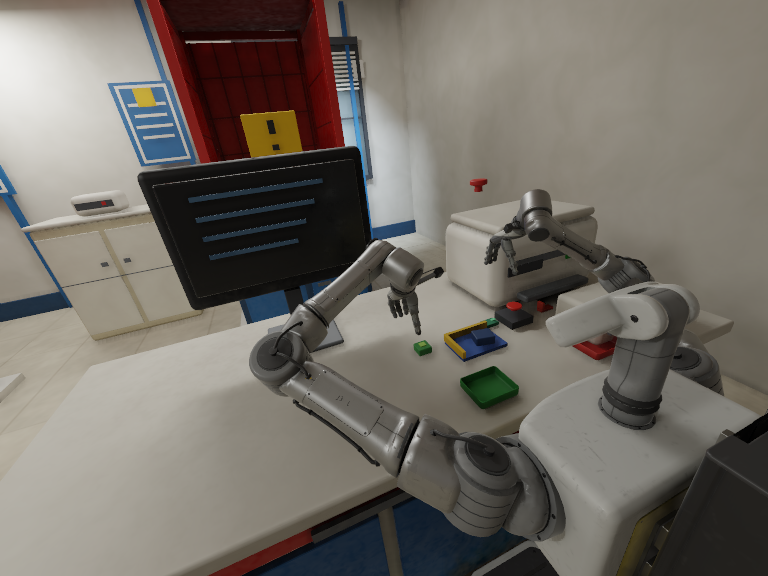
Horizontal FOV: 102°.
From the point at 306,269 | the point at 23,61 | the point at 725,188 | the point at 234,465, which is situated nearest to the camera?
the point at 234,465

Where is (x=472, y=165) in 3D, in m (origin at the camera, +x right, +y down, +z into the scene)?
(1.011, -1.399, 3.559)

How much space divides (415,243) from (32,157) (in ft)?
15.23

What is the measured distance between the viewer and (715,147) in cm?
165.9

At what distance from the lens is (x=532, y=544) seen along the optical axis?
100.9cm

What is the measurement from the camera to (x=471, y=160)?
355.3 cm

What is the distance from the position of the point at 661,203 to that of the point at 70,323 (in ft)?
18.48

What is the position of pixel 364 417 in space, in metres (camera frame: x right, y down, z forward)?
(-0.031, 0.207, 0.498)

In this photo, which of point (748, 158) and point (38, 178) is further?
point (38, 178)

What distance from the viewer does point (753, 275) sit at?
5.394ft

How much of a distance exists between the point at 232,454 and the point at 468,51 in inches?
153.77

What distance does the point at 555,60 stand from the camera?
7.723 feet

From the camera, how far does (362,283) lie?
2.277 ft

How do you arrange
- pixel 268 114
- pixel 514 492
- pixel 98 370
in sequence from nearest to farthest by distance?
1. pixel 514 492
2. pixel 98 370
3. pixel 268 114

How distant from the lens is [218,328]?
307.2 cm

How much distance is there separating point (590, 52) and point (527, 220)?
2.18 meters

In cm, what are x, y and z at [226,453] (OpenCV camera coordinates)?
(-41.3, 43.4, 81.6)

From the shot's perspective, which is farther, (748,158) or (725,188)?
(725,188)

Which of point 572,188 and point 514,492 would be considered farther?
point 572,188

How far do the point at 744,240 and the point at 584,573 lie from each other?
7.044 feet

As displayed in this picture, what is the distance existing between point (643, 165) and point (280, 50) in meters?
3.07

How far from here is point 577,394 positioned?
502 mm

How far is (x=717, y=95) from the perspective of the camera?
5.264ft
